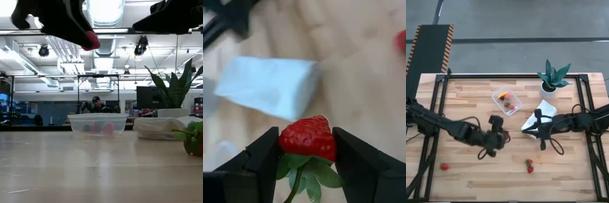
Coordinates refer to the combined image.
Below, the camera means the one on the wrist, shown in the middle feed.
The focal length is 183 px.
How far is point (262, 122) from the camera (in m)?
0.354
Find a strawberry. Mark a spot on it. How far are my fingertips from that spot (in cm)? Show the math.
Where the fingertips would meet: pixel (305, 134), depth ~ 11.0 cm
Strawberry: pixel (309, 138), depth ~ 9.0 cm
Ahead = object depth - fingertip depth = 9.0 - 11.0 = -2.0 cm
Right of the fingertips ~ 0.0 cm
Down from the fingertips ~ -0.2 cm
Distance = sqrt(ahead**2 + right**2 + down**2) = sqrt((-2.0)**2 + 0.0**2 + (-0.2)**2) = 2.0 cm
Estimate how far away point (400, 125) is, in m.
0.224
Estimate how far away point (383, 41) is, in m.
0.265
